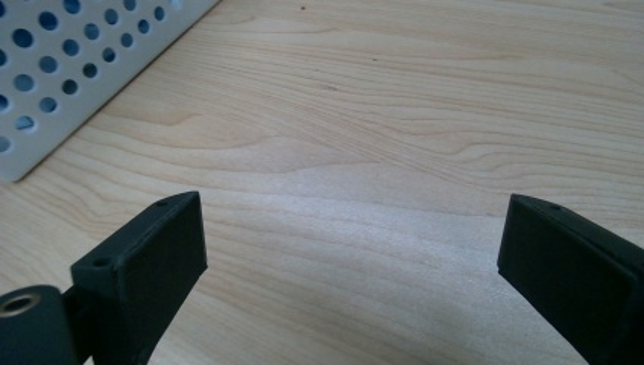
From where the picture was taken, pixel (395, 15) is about 222 mm away.
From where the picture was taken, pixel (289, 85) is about 197 mm away.
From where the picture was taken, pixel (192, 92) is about 205 mm away.
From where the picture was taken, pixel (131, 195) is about 167 mm away.
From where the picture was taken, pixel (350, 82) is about 192 mm away.
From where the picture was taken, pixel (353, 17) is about 227 mm away.
